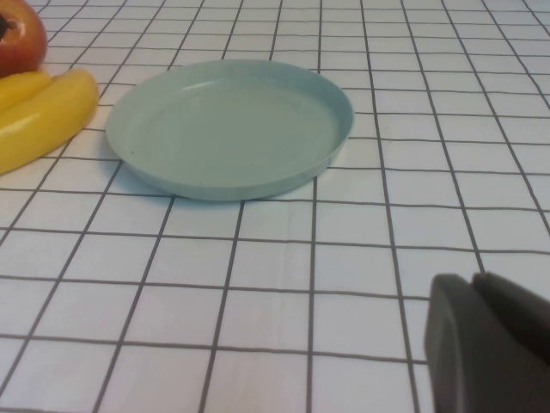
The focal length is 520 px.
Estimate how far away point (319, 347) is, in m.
0.272
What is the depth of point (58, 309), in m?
0.293
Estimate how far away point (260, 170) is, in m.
0.382
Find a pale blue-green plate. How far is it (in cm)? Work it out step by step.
Pixel: (330, 130)
Edge pixels: (106, 130), (350, 130)
Span in the image = 350 - 106 = 244 px
Physical span ≈ 18.7 cm
Distance from the camera = focal length × physical span / span in the image = 520 × 18.7 / 244 = 39.9 cm
